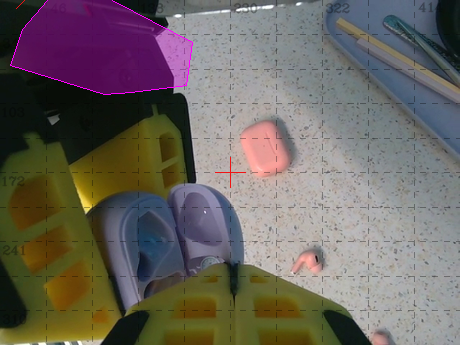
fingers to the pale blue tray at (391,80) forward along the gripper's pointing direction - 246 millimeters
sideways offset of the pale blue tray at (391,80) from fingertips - 170 millimeters to the right
